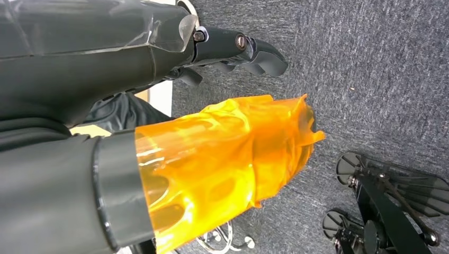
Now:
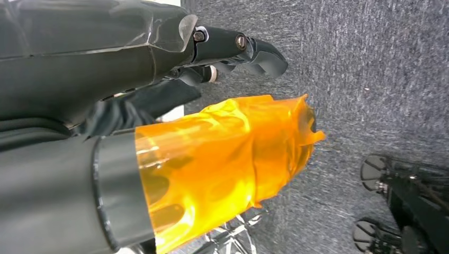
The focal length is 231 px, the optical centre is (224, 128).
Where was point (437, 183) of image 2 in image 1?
[402, 182]
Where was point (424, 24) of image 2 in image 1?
[413, 31]
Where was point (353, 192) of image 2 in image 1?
[328, 185]
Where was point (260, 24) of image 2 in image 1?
[256, 11]
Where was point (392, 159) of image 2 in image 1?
[366, 157]
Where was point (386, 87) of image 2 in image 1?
[370, 88]
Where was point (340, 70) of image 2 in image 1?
[329, 67]
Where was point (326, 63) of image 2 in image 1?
[317, 59]
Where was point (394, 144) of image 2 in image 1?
[370, 144]
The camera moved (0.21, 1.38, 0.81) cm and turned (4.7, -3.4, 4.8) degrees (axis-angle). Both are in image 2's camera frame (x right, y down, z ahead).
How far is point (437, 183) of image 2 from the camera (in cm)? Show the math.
Match in image 1: (402, 182)
Lens distortion: small
With the camera's turn undone = (402, 182) rotated by (-4.7, 3.4, -4.8) degrees = (434, 189)
Parallax in y = 189 − 183 = 6 px, too small to triangulate
Estimated depth ≈ 46.3 cm
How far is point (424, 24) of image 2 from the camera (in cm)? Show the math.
Match in image 1: (413, 31)
Lens distortion: small
With the camera's turn undone = (413, 31) rotated by (-4.7, 3.4, -4.8) degrees = (422, 32)
Parallax in y = 32 − 24 = 8 px, too small to triangulate
Estimated depth ≈ 45.5 cm
